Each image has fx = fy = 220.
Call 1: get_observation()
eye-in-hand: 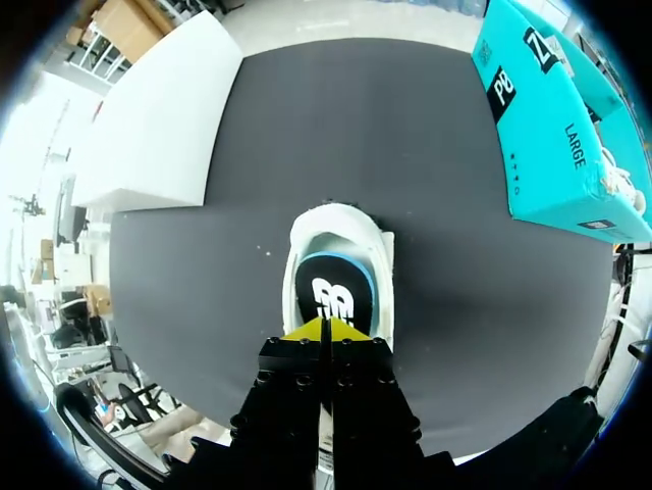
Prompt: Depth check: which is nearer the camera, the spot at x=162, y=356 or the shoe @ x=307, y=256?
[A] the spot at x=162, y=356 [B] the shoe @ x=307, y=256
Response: [B]

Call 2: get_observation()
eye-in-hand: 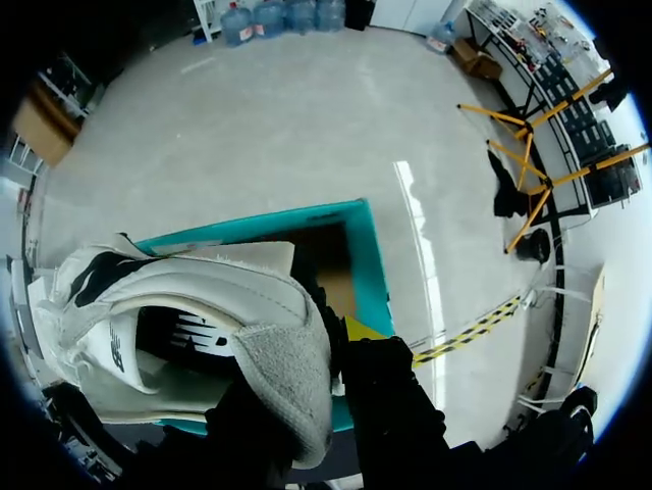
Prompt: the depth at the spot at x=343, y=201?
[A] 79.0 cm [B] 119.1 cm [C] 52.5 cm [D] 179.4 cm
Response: [B]

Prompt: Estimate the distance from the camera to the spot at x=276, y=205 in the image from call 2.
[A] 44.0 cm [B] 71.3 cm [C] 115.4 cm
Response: [C]

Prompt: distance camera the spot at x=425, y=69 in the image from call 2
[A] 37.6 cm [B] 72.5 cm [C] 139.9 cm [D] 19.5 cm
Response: [C]

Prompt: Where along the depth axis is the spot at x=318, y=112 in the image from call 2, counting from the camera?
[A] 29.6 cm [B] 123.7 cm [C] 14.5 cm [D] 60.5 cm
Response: [B]

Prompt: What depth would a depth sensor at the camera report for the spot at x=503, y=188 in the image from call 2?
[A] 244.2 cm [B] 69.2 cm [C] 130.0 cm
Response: [C]

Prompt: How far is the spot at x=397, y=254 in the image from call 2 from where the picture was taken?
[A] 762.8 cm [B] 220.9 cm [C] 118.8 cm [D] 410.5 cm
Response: [C]

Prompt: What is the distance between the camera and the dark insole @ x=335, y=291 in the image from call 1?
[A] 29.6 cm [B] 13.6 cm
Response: [B]

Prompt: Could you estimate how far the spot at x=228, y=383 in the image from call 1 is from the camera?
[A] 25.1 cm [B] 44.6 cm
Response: [A]

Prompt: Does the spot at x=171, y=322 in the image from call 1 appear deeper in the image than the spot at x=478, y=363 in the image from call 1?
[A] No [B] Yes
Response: [B]

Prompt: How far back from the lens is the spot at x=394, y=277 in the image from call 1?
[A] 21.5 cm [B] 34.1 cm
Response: [A]

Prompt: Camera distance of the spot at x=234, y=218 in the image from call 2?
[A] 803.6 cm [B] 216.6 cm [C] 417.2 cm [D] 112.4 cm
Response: [D]

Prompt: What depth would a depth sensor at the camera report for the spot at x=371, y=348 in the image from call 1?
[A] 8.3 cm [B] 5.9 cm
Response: [A]

